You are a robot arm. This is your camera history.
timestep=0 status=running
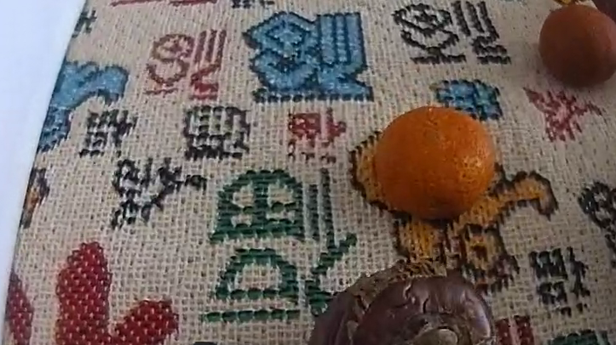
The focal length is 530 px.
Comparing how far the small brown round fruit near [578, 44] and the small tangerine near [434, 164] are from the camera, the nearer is the small tangerine.
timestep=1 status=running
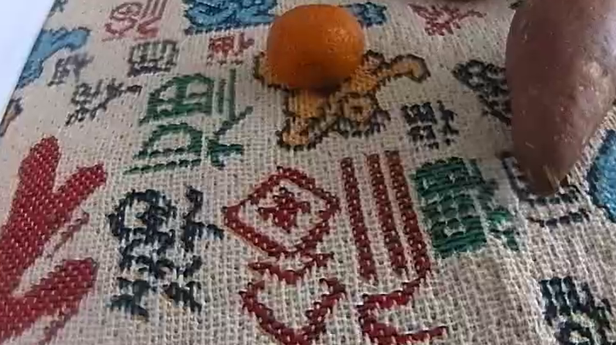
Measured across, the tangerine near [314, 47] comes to 0.033 m.
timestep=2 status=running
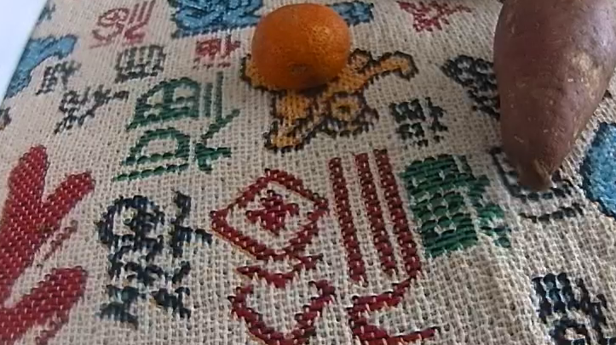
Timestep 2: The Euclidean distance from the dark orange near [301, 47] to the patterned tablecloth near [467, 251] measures 0.082 m.
